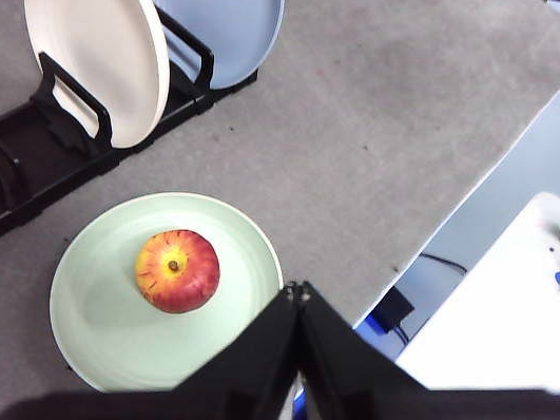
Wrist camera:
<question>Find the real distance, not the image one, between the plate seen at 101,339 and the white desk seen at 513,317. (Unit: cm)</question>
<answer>40.4 centimeters.</answer>
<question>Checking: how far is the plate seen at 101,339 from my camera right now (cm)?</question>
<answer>42.4 centimeters.</answer>
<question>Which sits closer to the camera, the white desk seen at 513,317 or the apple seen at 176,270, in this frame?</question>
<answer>The apple.</answer>
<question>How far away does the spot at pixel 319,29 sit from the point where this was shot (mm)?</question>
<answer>680 millimeters.</answer>
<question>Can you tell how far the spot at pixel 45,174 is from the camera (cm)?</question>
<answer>49.1 centimeters.</answer>
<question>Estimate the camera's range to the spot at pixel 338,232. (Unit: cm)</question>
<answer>51.8 centimeters.</answer>
